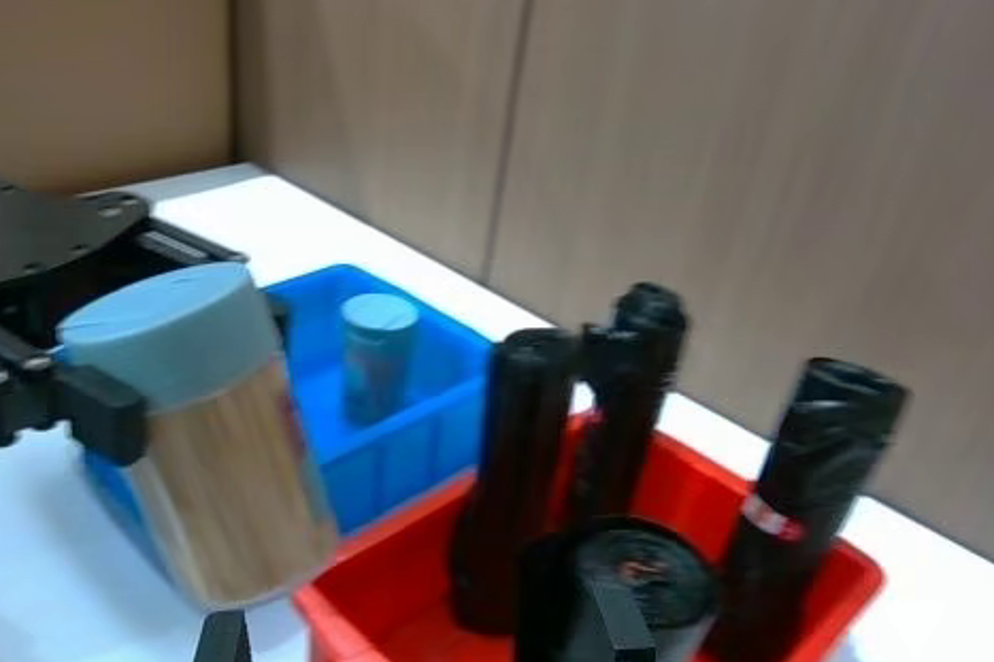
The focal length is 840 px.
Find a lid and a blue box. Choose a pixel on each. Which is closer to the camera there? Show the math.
Lid: pixel (179, 335), depth ≈ 18.7 cm
Blue box: pixel (377, 467), depth ≈ 47.6 cm
Comparison: 18.7 < 47.6
Closer to the camera: lid
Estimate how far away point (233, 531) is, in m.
0.207
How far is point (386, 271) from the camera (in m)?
0.787
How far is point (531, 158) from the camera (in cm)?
68.9
